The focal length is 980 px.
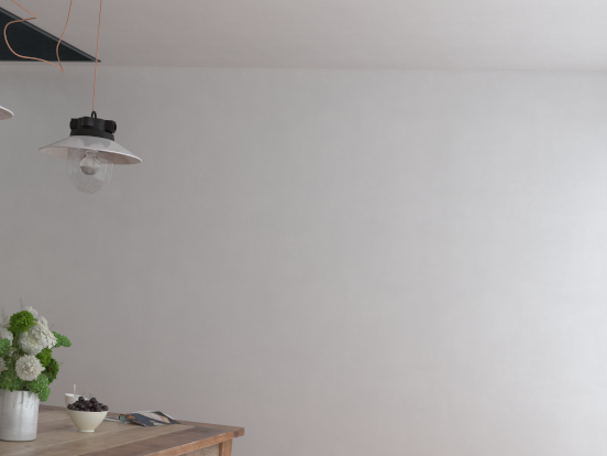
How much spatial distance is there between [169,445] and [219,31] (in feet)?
7.04

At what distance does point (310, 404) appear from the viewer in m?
5.06

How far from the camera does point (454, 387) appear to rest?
4.85 m

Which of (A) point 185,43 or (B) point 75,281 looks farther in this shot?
(B) point 75,281

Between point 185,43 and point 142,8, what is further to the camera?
point 185,43

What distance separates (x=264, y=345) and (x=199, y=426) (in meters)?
1.31

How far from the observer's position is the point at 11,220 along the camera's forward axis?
5.69 m

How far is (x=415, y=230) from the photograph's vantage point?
499 cm

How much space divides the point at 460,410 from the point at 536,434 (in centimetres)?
39

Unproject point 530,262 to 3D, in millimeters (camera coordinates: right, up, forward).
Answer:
(1127, -172, 4805)

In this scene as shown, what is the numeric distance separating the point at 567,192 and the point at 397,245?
0.89 m

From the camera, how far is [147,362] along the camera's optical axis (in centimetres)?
535

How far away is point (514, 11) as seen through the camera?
4012mm

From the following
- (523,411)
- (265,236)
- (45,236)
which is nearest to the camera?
(523,411)

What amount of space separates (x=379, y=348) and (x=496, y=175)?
3.47ft

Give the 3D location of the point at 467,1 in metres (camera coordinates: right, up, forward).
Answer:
(0.66, 0.90, 3.94)

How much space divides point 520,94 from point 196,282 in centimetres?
197

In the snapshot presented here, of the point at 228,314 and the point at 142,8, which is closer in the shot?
the point at 142,8

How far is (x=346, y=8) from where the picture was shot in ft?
13.7

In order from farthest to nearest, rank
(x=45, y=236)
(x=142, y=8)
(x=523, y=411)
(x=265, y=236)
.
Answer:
(x=45, y=236) → (x=265, y=236) → (x=523, y=411) → (x=142, y=8)

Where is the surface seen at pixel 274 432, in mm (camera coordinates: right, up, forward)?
(-155, -1078, 5104)

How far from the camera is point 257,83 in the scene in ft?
17.5

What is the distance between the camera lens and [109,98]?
558 centimetres
